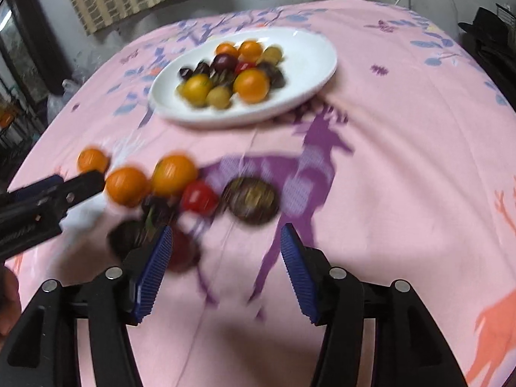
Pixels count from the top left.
Tell me how wide the red tomato seen at (199, 199) is. Use cm. Roughly is fine. Write numbers in words.
=> Three centimetres
Estimate the distance from the camera to the red tomato seen at (199, 199). Use cm. Roughly is fine. Write numbers in words.
=> Seventeen centimetres
From where this photo was taken, how far away is the dark round fruit seen at (224, 60) (cm)? Roughly is fine. Write numbers in words.
=> Twenty-eight centimetres
